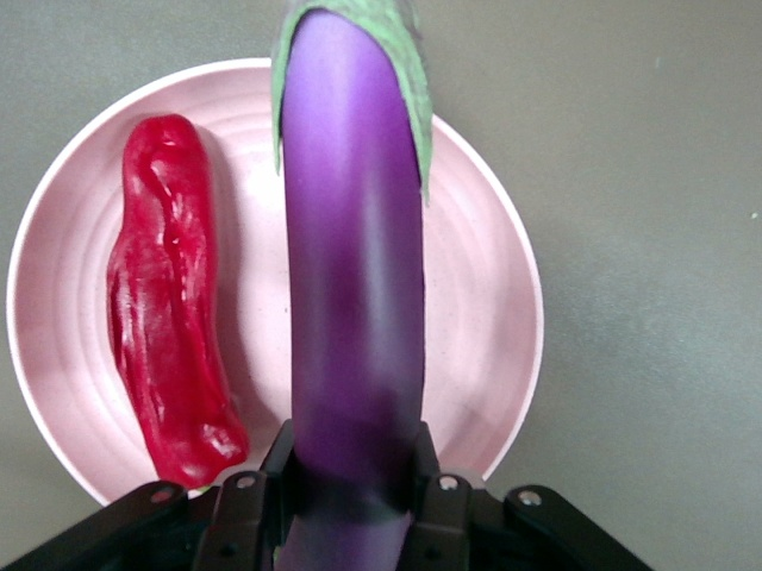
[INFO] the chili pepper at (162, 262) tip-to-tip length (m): 0.131
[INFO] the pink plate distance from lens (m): 0.186
